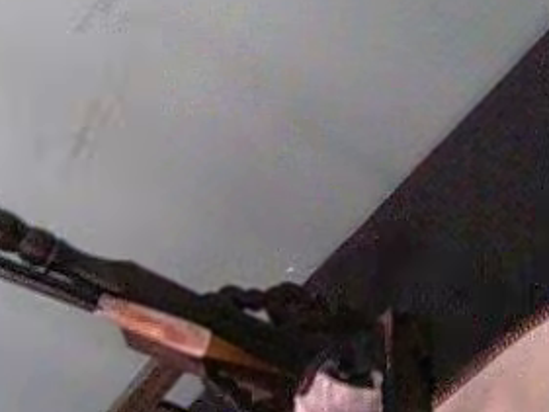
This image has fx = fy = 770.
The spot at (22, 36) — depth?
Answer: 15.2 in
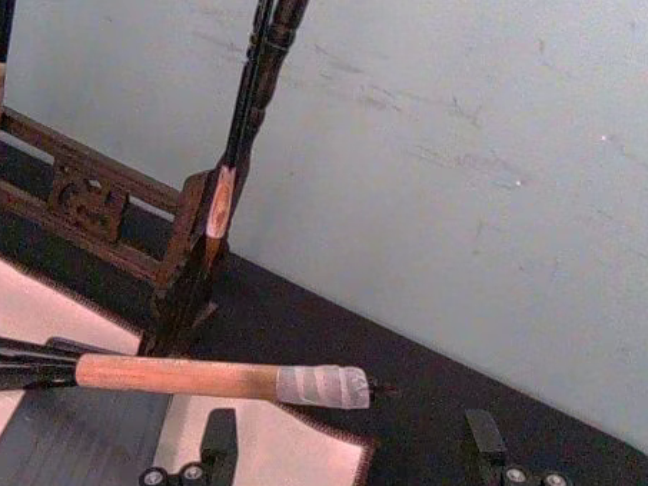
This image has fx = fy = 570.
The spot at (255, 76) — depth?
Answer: 10.3 in
